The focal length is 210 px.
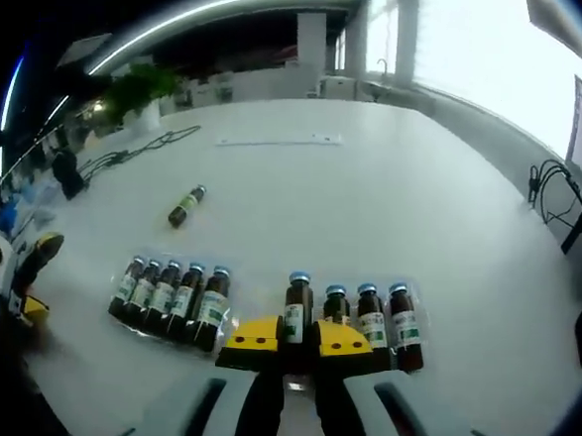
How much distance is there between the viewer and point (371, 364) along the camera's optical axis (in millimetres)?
61

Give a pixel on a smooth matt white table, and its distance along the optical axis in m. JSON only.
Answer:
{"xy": [374, 202], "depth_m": 0.248}

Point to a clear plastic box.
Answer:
(301, 315)

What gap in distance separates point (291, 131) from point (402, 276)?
409 millimetres

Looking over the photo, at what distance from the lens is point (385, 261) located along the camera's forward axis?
0.180 metres

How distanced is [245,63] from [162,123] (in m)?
3.585

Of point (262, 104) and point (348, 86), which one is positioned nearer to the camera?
point (262, 104)

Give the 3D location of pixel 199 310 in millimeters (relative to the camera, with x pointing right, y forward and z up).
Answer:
(-68, 135, -68)

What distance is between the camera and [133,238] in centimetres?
21.8

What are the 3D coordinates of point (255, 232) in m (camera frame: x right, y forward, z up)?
(-0.038, 0.219, -0.015)

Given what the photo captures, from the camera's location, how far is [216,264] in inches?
7.39

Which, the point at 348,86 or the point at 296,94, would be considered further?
the point at 348,86

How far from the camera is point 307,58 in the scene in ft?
10.589

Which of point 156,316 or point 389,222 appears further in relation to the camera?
point 389,222

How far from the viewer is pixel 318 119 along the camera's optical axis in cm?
55.1

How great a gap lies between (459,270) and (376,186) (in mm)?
161

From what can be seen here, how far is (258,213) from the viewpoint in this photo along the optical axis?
0.794ft

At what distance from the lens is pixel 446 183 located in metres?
0.281

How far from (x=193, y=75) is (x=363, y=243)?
4705 millimetres
